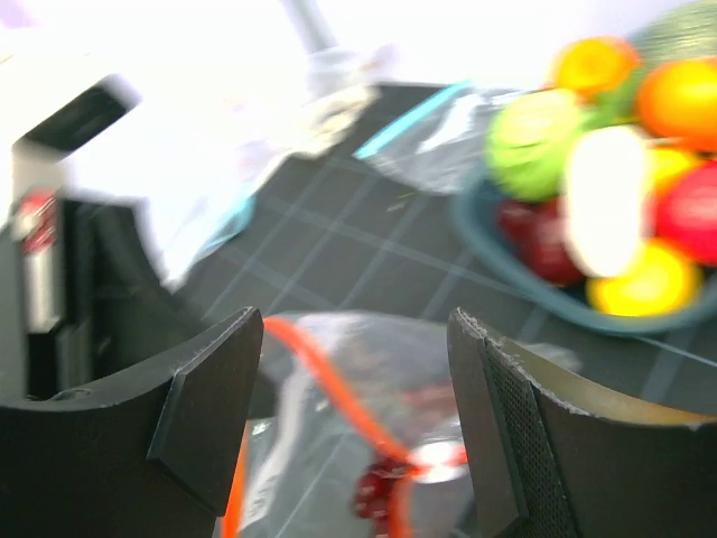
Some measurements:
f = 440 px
dist the surface at (207, 221) to the surface at (317, 285)? Tell me briefly.
=> roughly 27.2 centimetres
How far is the surface at (18, 323) away from the surface at (305, 306)? Answer in a sentence.
=> That's roughly 41.5 centimetres.
Estimate depth: the surface at (305, 306). Tell me briefly.
=> 56.4 centimetres.
If I'm looking through this camera, how far away is the surface at (653, 213)? Tell me briefly.
=> Looks like 34.4 centimetres.
Of the surface at (187, 222) and the surface at (317, 285), which is a longer way from the camera? Tell me briefly.
=> Looks like the surface at (187, 222).
